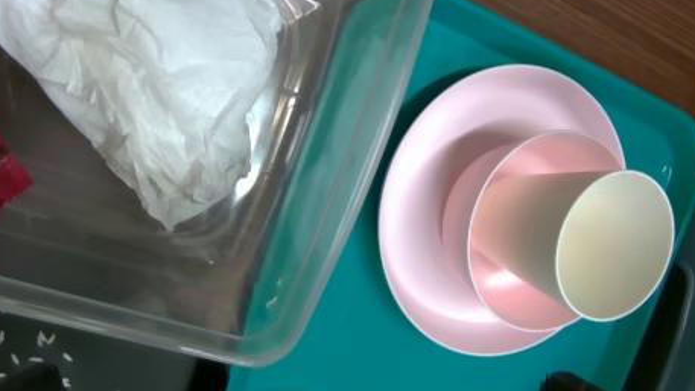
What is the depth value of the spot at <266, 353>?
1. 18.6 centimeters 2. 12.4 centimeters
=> 1
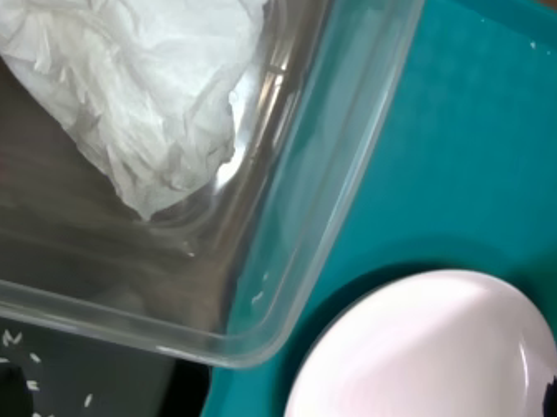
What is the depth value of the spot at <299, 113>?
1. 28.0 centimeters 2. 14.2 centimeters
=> 1
